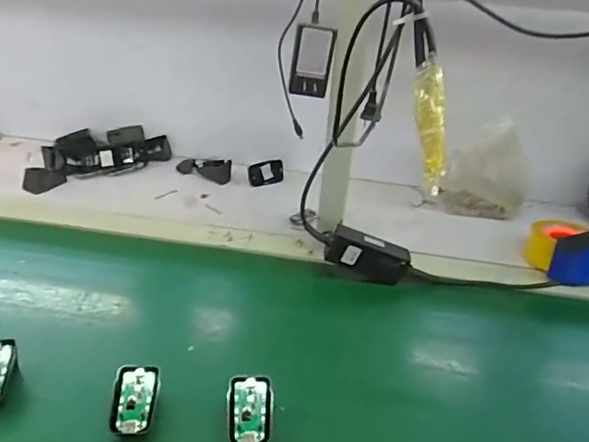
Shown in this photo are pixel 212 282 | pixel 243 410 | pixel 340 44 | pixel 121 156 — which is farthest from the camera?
pixel 121 156

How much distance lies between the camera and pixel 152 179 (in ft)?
3.080

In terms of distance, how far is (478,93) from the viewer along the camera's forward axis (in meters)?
0.813

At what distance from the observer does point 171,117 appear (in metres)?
1.061

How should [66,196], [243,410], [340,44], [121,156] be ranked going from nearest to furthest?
[243,410] < [340,44] < [66,196] < [121,156]

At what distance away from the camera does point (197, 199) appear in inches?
35.27

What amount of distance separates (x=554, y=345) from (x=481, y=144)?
33.5cm

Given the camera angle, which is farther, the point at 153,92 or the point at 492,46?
the point at 153,92

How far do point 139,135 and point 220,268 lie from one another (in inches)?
15.70

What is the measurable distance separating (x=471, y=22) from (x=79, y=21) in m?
0.750

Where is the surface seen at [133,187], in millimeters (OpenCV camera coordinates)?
(-290, -59, 912)

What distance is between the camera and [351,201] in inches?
40.19

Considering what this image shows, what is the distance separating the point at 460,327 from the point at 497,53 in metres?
0.425

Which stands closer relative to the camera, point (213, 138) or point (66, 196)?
point (66, 196)

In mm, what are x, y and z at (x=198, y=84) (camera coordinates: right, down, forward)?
(-190, -270, 1000)

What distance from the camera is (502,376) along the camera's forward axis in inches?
30.77

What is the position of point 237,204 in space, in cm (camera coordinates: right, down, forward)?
(-10.2, -2.9, 90.3)

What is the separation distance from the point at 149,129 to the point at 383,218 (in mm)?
534

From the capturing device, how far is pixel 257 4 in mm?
847

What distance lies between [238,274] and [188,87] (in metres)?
0.443

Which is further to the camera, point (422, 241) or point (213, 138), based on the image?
point (213, 138)

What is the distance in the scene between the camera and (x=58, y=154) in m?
0.923

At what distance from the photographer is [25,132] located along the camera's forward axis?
3.731 feet
